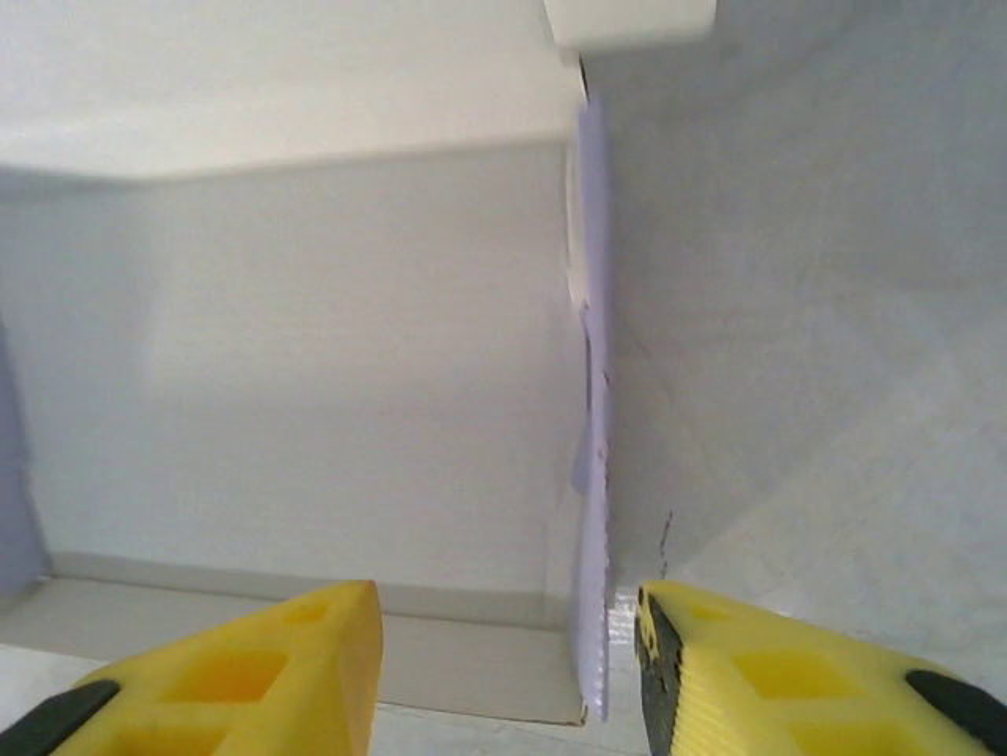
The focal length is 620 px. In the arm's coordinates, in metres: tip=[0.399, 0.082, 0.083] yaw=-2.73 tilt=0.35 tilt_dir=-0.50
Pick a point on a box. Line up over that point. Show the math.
Box: at (306, 307)
Where the gripper would land: (565, 462)
Offset right in the picture ≈ -0.072 m
Offset up in the picture ≈ 0.041 m
Picture right, in the arm's axes = (cos(yaw), sin(yaw)) = (cos(-2.73), sin(-2.73)) = (-0.916, -0.400)
Picture up, in the arm's axes = (-sin(yaw), cos(yaw)) = (0.400, -0.916)
Move = offset right * picture right + offset up * picture up = -0.072 * (-0.916, -0.400) + 0.041 * (0.400, -0.916) = (0.082, -0.009) m
New position = tip + move = (0.399, 0.082) + (0.082, -0.009) = (0.481, 0.073) m
Length of the move = sqrt(0.082^2 + (-0.009)^2) = 0.082 m
Lined up already (within 0.02 m)? 0.082 >= 0.02, so no
